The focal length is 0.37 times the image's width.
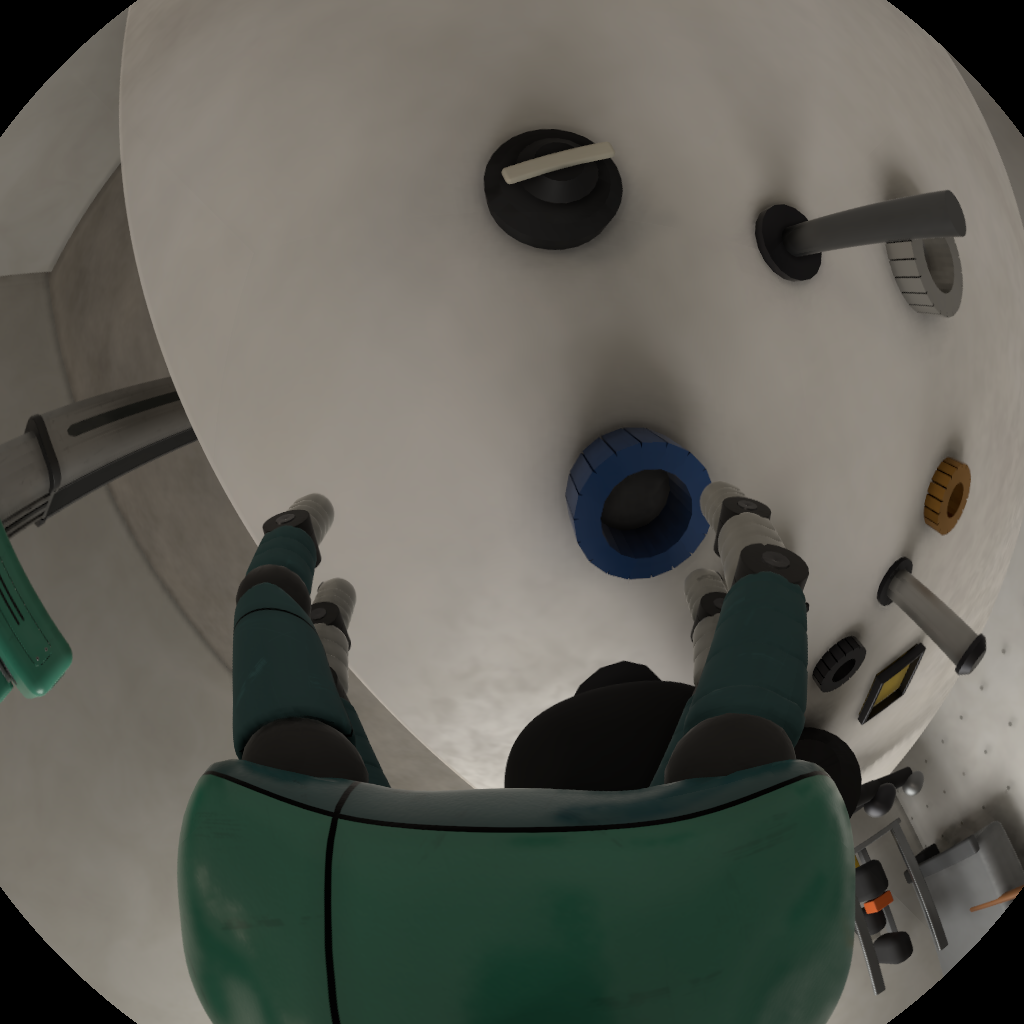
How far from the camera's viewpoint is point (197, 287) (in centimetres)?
16.4

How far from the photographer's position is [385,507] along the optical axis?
0.231 meters

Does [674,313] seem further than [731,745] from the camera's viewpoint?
Yes

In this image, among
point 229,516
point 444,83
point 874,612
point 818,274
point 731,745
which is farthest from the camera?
point 229,516

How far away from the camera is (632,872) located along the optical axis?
2.0cm

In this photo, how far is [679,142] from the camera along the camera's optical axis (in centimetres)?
13.4

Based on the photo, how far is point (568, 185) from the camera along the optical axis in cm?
12.3

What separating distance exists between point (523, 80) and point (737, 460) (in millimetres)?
276

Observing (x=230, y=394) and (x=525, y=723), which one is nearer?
(x=230, y=394)

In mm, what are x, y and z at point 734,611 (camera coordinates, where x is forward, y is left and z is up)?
(62, -42, -19)

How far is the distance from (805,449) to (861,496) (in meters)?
0.092

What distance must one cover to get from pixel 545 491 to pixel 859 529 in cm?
28.6

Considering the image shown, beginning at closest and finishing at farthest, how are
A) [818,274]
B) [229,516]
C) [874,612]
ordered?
[818,274] → [874,612] → [229,516]

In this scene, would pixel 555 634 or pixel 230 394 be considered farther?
pixel 555 634

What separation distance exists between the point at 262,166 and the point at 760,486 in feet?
1.301

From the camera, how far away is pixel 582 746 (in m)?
0.106

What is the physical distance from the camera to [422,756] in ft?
5.432

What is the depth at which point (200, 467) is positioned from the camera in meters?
1.023

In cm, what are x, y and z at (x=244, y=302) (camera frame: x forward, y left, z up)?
(17.3, 16.8, 13.2)

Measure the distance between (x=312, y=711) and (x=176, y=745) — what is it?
1.945m

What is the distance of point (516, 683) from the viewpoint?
296 mm

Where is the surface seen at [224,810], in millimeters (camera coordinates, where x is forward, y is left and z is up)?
(22, 28, -29)

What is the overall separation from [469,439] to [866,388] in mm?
296
